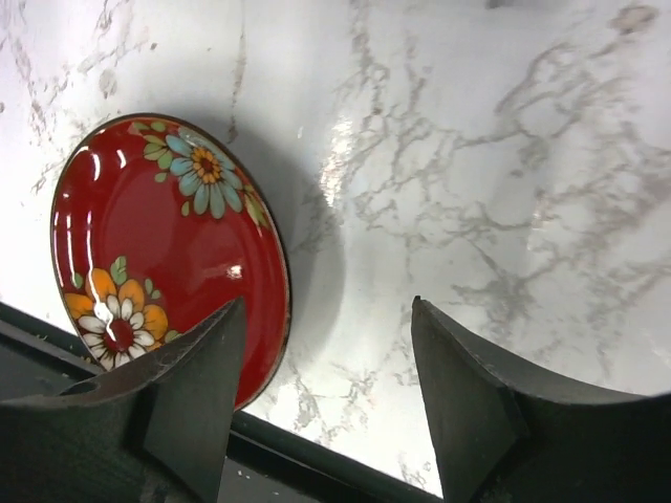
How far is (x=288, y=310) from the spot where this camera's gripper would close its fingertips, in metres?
0.035

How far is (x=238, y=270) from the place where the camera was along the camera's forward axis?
0.202m

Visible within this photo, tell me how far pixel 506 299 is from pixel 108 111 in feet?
0.761

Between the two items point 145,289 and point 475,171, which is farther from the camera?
point 145,289

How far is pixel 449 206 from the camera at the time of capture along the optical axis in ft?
0.588

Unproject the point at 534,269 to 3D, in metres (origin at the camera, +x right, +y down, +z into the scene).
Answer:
(0.085, 0.007, 0.173)

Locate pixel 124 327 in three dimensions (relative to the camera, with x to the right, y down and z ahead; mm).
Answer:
(-123, 44, 240)

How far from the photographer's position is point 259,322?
0.645ft

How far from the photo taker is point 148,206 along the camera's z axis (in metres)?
0.216

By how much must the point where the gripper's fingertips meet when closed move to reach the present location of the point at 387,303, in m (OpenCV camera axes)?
(0.028, 0.004, 0.049)

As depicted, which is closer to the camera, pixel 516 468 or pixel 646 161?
pixel 516 468

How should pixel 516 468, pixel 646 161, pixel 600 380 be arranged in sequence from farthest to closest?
pixel 600 380
pixel 646 161
pixel 516 468

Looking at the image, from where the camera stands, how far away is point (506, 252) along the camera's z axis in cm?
17.5

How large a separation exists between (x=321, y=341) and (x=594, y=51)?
172 mm

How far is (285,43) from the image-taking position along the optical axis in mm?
188

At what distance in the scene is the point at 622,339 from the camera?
168 mm

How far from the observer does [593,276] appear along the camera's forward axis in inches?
6.54

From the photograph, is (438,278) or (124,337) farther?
(124,337)

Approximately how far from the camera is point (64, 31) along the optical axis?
0.747ft

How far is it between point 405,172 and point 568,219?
2.73 inches

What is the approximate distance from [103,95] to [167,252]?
0.097 meters

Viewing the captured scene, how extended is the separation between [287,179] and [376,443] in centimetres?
14.6

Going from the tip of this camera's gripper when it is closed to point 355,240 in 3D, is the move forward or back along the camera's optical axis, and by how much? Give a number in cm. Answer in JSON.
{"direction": "forward", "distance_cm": 4.8}

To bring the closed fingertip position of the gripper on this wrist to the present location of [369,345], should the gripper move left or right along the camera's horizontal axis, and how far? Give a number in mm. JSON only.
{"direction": "right", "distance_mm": 20}

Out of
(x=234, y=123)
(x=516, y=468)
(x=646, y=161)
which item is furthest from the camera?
(x=234, y=123)

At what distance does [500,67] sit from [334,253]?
0.350 ft

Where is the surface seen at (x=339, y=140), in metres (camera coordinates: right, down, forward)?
(0.003, -0.051, 0.189)
